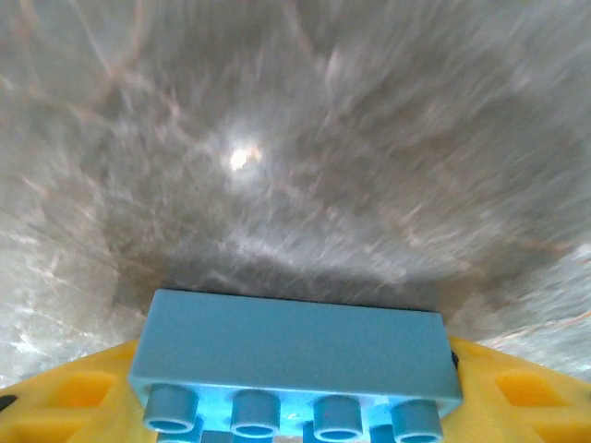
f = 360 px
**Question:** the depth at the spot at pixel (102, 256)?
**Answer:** Approximately 71 millimetres.

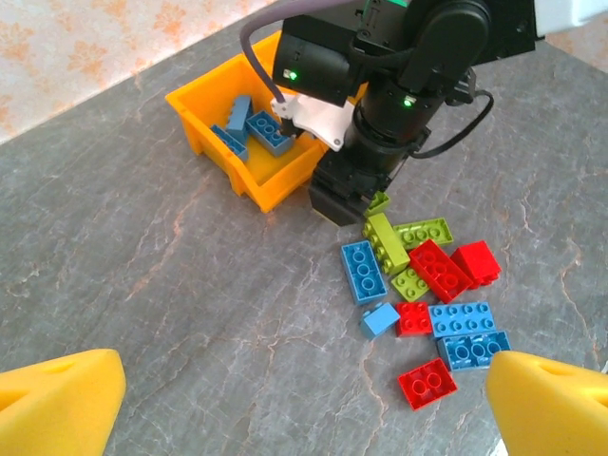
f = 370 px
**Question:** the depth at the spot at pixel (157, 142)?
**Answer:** Approximately 514 millimetres.

